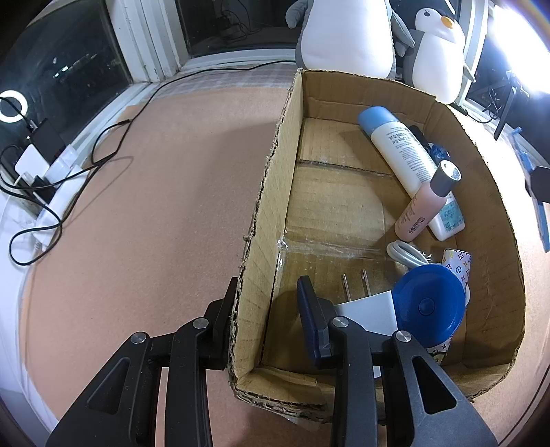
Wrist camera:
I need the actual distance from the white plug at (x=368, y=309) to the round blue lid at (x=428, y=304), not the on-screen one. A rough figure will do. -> ~4 centimetres
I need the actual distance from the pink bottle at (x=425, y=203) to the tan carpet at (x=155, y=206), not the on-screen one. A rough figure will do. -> ~22 centimetres
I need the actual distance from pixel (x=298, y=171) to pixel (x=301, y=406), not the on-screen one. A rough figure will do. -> ~17 centimetres
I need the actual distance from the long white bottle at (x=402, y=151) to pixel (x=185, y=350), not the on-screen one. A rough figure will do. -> ~20 centimetres
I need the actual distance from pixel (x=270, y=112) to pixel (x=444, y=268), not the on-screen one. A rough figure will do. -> ~24 centimetres
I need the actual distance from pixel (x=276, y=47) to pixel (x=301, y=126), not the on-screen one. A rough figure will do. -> ~33 centimetres
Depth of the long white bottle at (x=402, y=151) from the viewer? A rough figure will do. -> ~15 centimetres
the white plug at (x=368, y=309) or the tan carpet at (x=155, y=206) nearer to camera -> The white plug
